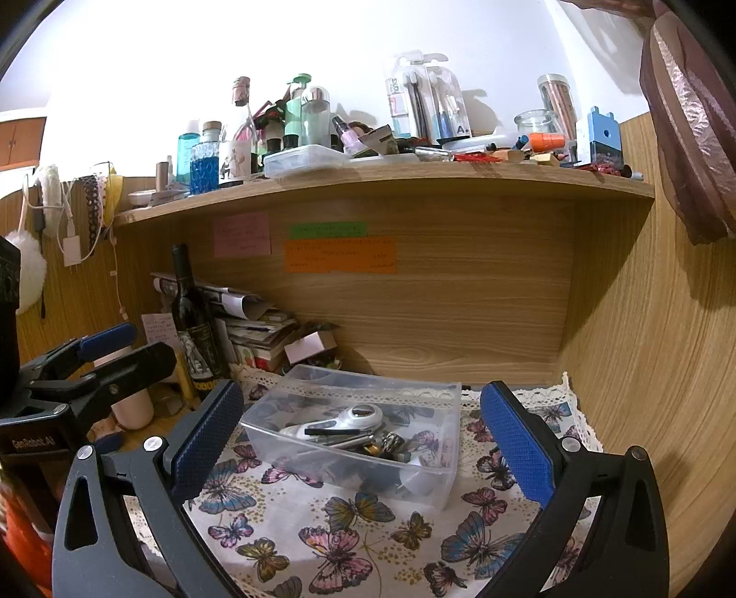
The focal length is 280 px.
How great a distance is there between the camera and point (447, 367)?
50.7 cm

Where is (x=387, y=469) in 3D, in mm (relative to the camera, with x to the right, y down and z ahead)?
(27, 167, 254)

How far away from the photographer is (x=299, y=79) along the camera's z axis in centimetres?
35.1

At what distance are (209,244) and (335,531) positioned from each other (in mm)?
585

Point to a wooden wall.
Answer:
(644,368)

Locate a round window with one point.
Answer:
(354, 419)

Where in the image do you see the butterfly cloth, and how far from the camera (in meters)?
[322, 542], 0.217 meters

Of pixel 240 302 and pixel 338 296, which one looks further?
pixel 338 296

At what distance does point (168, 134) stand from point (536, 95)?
2.773 ft

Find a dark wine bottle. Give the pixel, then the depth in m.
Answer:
[195, 331], 0.391 m

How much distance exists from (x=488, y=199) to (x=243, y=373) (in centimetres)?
51.2

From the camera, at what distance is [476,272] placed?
1.455ft

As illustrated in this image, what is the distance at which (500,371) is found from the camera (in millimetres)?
482

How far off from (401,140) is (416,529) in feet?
1.298

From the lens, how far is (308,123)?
332 mm

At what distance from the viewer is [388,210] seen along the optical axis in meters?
0.448

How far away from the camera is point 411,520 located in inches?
9.51

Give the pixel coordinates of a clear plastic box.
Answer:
(432, 478)

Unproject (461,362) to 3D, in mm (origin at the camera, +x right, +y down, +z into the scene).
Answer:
(186, 106, 498)

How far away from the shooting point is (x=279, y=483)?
295mm

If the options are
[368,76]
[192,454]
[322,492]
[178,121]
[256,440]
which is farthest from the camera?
[178,121]

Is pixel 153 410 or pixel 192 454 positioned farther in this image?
pixel 153 410
